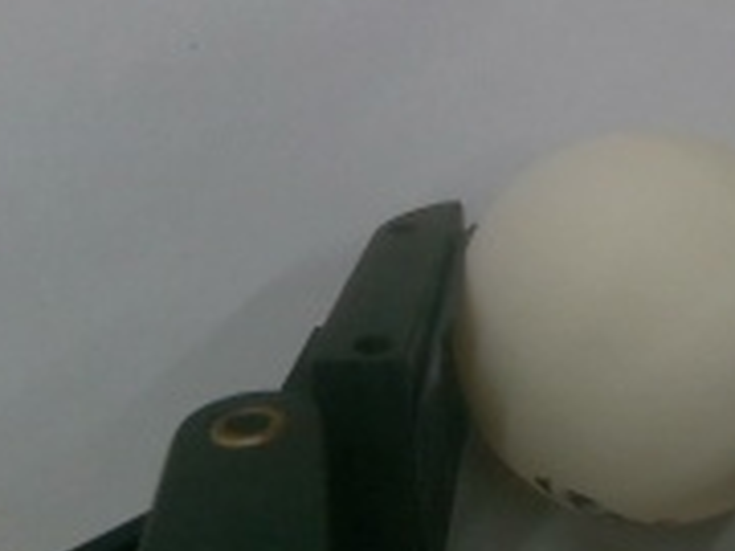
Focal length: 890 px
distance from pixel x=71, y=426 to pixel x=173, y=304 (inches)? 0.7 inches
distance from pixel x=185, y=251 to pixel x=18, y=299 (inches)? 0.8 inches
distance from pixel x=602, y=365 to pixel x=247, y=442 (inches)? 1.0 inches
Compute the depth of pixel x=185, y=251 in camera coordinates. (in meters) 0.123 meters
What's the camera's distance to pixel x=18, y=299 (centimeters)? 12.2 centimeters
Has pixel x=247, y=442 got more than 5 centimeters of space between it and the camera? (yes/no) Yes
